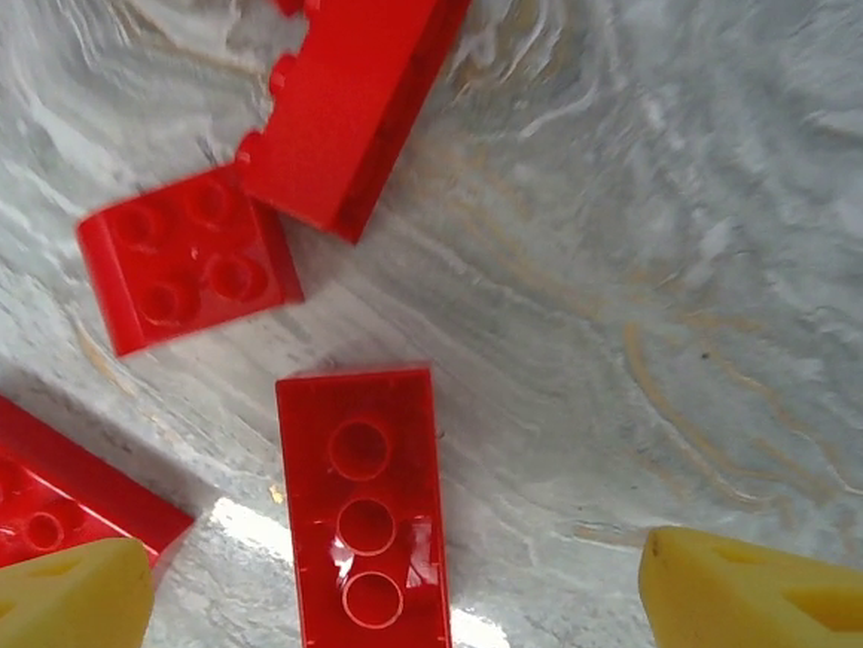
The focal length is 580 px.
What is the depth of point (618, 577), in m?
0.138
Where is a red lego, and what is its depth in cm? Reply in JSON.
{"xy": [359, 432], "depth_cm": 12.1}
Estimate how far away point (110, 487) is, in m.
0.139
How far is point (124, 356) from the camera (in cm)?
13.0
